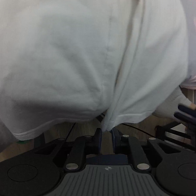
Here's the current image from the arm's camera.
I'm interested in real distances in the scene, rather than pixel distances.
The estimated distance from point (113,56) to point (136,8) is 6.6 centimeters.
As for point (100,73) and point (34,63), the farther away is point (100,73).
The cream-white cotton garment at (78,58) is at a depth of 8.3 centimeters.
Looking through the camera, point (65,87) is about 8.7 centimeters away.
Between point (44,71) and point (136,8), the one closer to the camera is point (44,71).
Point (113,56) sits 9.4 centimeters from the camera.
The camera sees point (99,40) at a depth of 8.5 centimeters.
